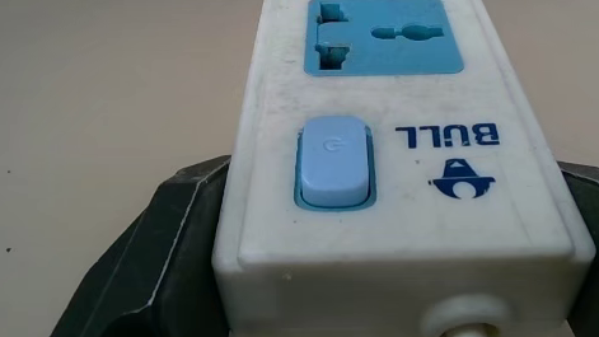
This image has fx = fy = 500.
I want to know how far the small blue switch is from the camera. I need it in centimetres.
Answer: Roughly 7.4 centimetres
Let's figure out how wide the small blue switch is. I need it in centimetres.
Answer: Roughly 1.0 centimetres
